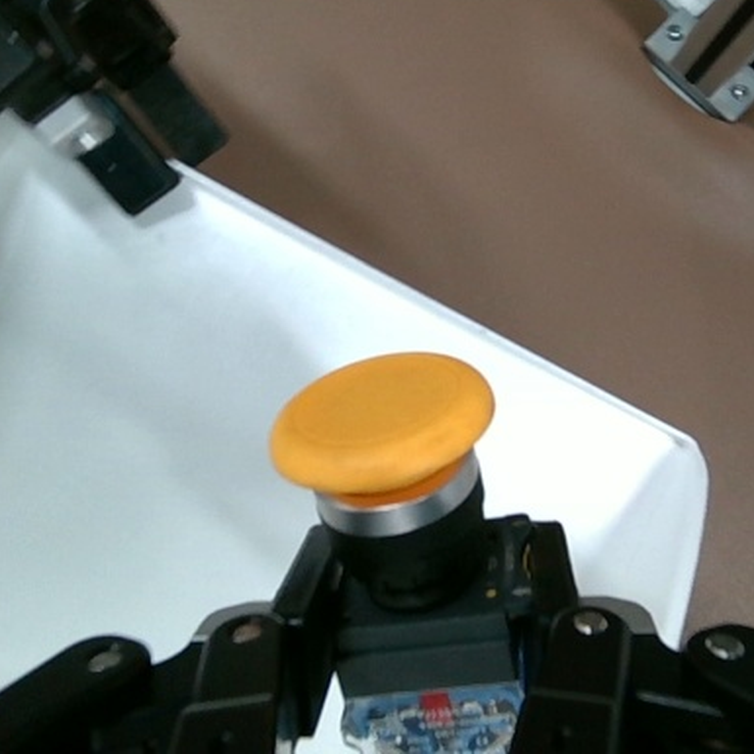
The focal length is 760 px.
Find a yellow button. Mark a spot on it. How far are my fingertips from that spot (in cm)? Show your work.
Where the fingertips would meet: pixel (434, 562), depth ≈ 16.4 cm
Yellow button: pixel (382, 425), depth ≈ 12.6 cm
Ahead = object depth − fingertip depth = 12.6 − 16.4 = -3.8 cm
Right of the fingertips ≈ -0.6 cm
Down from the fingertips ≈ -3.7 cm
Straight-line distance = √(ahead² + right² + down²) = √((-3.8)² + (-0.6)² + (-3.7)²) = 5.3 cm
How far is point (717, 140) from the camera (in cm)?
50.4
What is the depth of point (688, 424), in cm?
47.3
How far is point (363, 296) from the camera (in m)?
0.246
